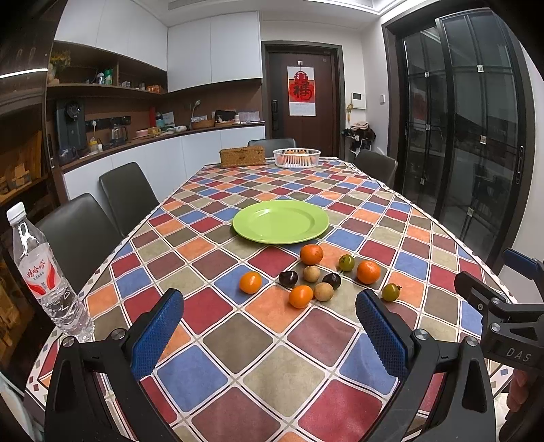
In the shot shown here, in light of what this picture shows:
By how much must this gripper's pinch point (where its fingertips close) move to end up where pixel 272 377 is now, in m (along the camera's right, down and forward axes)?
(0.003, 0.123, 0.056)

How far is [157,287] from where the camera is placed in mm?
315

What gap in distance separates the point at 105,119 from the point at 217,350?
6.212ft

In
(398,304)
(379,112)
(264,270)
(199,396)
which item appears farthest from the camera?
(379,112)

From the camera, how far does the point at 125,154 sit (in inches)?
40.53

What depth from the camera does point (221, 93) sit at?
1.943 meters

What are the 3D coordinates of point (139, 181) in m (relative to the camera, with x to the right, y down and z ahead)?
(-0.794, -0.303, 1.069)

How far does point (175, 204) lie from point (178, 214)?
10.8cm

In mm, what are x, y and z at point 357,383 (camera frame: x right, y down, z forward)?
(95, 164, 168)

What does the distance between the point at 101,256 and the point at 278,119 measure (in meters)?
2.353

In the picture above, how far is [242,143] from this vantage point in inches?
79.38

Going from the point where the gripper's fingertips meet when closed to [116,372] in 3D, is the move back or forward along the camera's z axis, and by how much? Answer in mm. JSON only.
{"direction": "back", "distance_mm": 89}

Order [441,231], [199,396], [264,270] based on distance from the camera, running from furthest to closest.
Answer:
[441,231], [264,270], [199,396]

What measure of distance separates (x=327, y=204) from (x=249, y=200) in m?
0.233

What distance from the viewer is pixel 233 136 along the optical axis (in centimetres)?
197.3

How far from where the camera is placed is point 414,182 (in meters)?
1.621

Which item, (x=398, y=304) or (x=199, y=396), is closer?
(x=199, y=396)

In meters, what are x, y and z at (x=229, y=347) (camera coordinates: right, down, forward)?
(-0.049, 0.140, 0.221)

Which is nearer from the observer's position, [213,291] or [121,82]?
[213,291]

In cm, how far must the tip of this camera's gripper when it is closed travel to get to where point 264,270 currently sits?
22.1

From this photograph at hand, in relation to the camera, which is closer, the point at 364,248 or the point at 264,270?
the point at 264,270

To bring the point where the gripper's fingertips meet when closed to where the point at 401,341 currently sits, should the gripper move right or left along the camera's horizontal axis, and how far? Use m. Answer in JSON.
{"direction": "right", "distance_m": 0.050}

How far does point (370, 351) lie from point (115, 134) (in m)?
1.956

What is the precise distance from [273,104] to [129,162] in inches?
72.54

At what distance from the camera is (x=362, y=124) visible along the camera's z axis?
2016 millimetres

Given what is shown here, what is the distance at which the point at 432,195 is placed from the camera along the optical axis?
1.362 metres

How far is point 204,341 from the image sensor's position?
0.228 meters
